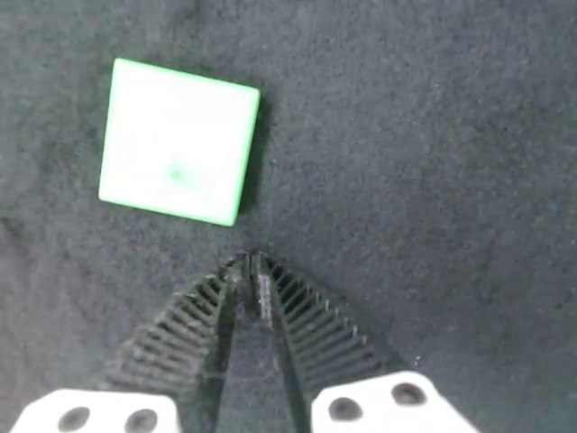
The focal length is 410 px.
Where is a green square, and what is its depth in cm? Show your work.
Pixel: (179, 142)
Endpoints: (106, 128), (248, 157)
Size in the image = √((248 - 106)² + (157 - 128)²) = 145 px
Real size ≈ 3.6 cm
Distance from the camera = focal length · real size / size in the image = 410 · 3.6 / 145 = 10.2 cm
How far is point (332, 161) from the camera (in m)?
0.115
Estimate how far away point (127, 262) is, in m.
0.122
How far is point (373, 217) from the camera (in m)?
0.118
